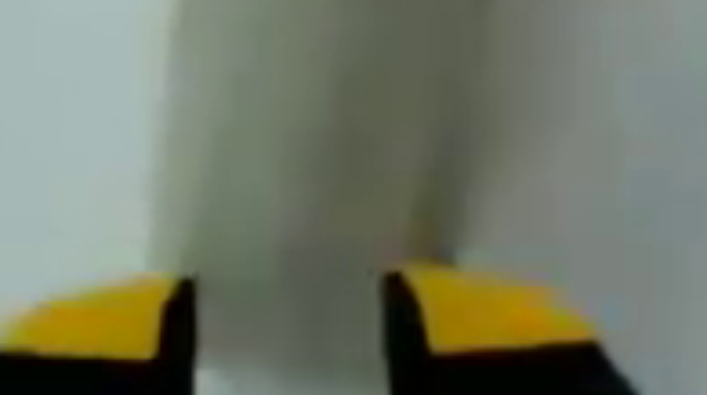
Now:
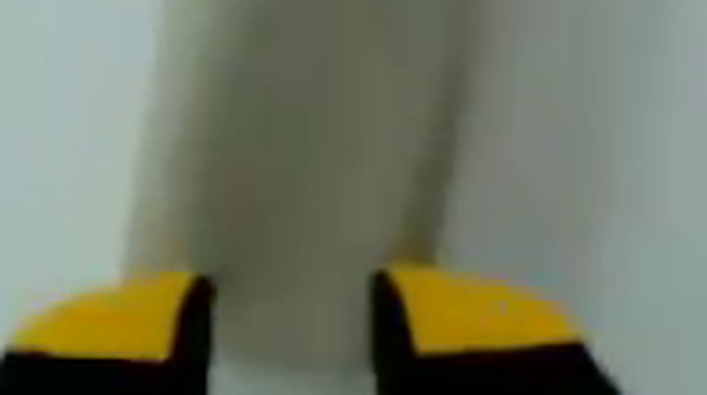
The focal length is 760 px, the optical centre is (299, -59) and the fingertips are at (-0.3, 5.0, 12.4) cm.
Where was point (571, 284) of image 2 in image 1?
[602, 293]
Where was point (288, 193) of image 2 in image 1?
[301, 199]
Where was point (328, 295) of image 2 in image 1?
[342, 300]
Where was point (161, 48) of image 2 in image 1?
[180, 78]
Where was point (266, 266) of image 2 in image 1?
[277, 272]
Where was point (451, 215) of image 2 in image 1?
[471, 221]
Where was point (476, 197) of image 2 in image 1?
[497, 204]
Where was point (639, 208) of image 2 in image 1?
[670, 217]
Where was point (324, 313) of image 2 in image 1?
[339, 318]
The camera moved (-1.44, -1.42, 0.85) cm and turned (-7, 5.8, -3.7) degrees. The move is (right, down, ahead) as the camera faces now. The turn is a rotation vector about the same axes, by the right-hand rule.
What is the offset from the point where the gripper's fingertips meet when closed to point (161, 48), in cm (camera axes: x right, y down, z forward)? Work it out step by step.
Same point in image 1: (180, 78)
Lens distortion: small
With the camera's turn undone = (180, 78) rotated by (7, -5.8, 3.7) degrees = (96, -25)
Parallax in y = -25 - 48 = -73 px
Pixels from centre = -25 - (-59) = 34 px
Depth = (focal length * move down - pixels from centre * move ahead) / parallax = (760 * (-1.42) - 34 * 0.85) / (-73) = (-1079.2 - 28.9) / (-73) = -1108.1 / (-73) = 15.2 cm
Right of the camera = (x - centre x) * depth / focal length = (161 - 299) * 15.2 / 760 = -2.8 cm
Down from the camera = (y - centre y) * depth / focal length = (48 - (-59)) * 15.2 / 760 = 2.1 cm
Offset = (right, down, depth) - fingertips = (-2.8, 2.1, 15.2) - (-0.3, 5.0, 12.4) = (-2.5, -2.9, 2.8) cm
Would the fingertips close on that exact spot? no
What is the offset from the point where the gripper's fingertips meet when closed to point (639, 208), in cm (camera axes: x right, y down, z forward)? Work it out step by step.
Same point in image 1: (670, 217)
Lens distortion: large, but it mostly cancels out here
With the camera's turn undone = (670, 217) rotated by (7, -5.8, 3.7) degrees = (554, 126)
Parallax in x = 554 - 639 = -85 px
Pixels from centre = 554 - 299 = 255 px
Depth = (focal length * move right - pixels from centre * move ahead) / parallax = (760 * (-1.44) - 255 * 0.85) / (-85) = (-1094.4 - 216.75) / (-85) = -1311.15 / (-85) = 15.4 cm
Right of the camera: about 7.8 cm
Down from the camera: about 6.1 cm
Offset = (right, down, depth) - fingertips = (7.8, 6.1, 15.4) - (-0.3, 5.0, 12.4) = (8.1, 1.1, 3.0) cm
Would the fingertips close on that exact spot? no
